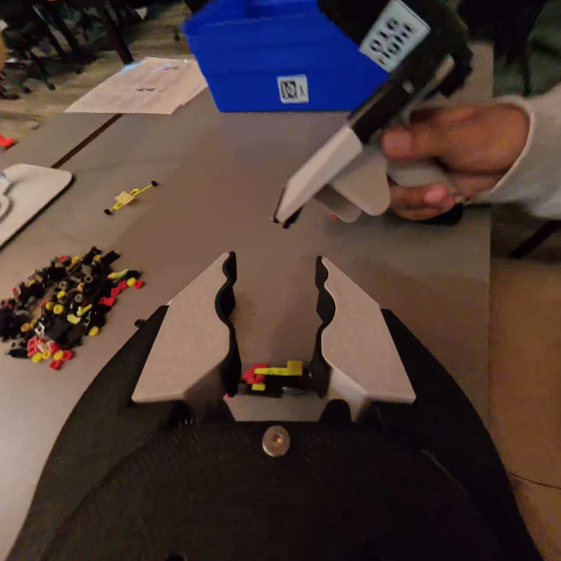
How far away from the viewer does the blue bin at (x=273, y=60) sit? Roughly is fine.
It's roughly 0.29 meters from the lens.
whats closer to the camera the spot at pixel (x=67, y=72) or the spot at pixel (x=106, y=285)
The nearer one is the spot at pixel (x=106, y=285).
Any idea how far the spot at pixel (x=397, y=255) is from the spot at pixel (x=225, y=336)? Roughly is fine.
That's roughly 0.18 meters.
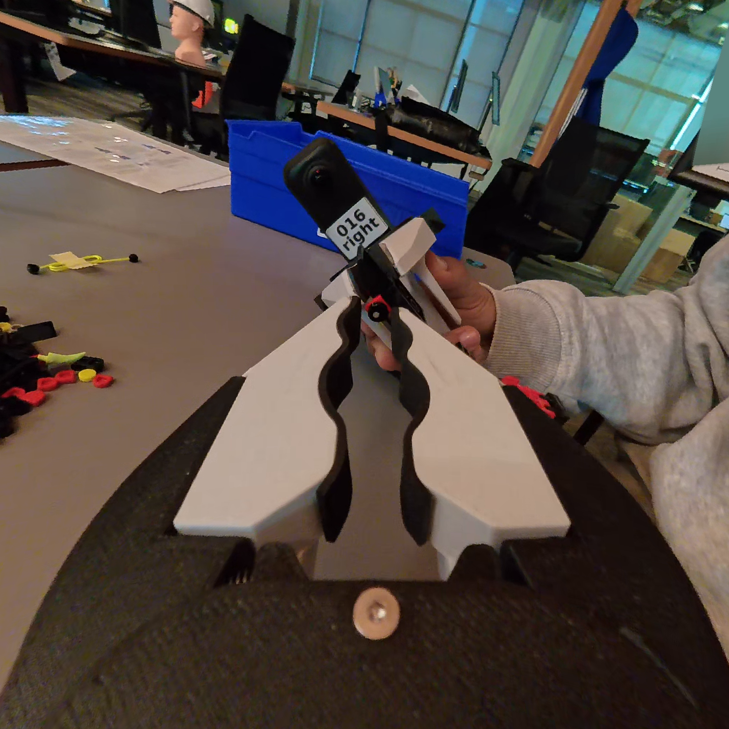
How far away from the viewer does the spot at pixel (x=369, y=457) sit? Roughly is fine.
It's roughly 0.23 meters from the lens.
whats closer to the camera the grey table at (x=167, y=332) or the paper sheet at (x=91, y=151)
The nearer one is the grey table.
Any idea how far the spot at pixel (x=497, y=191) is from the blue bin at (x=269, y=179)? Roughly is fine.
That's roughly 2.30 meters.
